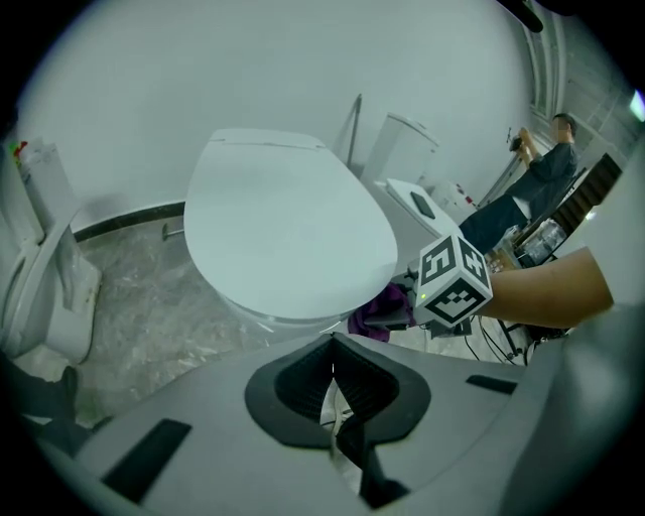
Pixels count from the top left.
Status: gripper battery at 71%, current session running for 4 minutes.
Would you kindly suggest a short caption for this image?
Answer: Wiping down a white toilet
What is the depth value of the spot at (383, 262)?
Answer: 23.7cm.
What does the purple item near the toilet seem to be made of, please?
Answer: Fabric
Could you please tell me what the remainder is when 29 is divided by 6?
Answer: The remainder is 5
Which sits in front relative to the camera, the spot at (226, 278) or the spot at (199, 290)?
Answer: The spot at (226, 278).
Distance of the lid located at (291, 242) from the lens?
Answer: 20.3cm.
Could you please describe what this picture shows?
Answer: A fisheye view from a gripper shows a white toilet with its lid closed, a hand holding a purple cloth beside a cube with black-and-white markers, and a person standing in the background.
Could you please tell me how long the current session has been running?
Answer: The current session has been running for 4 minutes.
